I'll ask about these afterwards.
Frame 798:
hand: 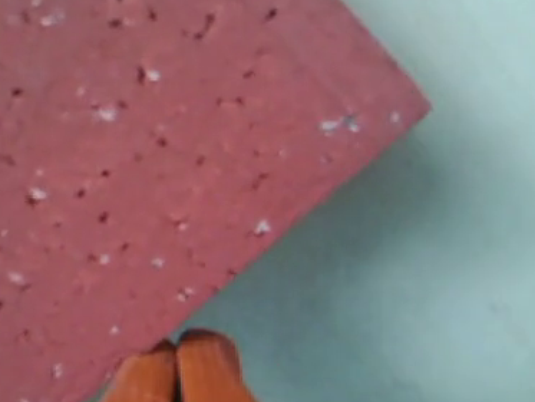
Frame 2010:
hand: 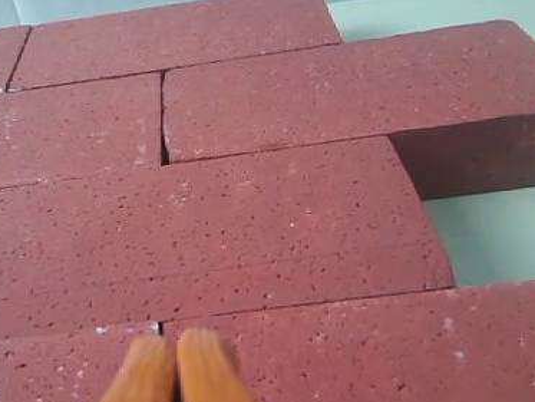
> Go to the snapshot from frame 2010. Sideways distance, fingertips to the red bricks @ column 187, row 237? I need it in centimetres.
Right: 0.5 centimetres.
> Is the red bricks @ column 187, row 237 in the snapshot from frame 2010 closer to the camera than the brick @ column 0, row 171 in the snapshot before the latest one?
No.
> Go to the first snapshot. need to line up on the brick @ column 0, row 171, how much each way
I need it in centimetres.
Left: 2.6 centimetres and up: 3.9 centimetres.
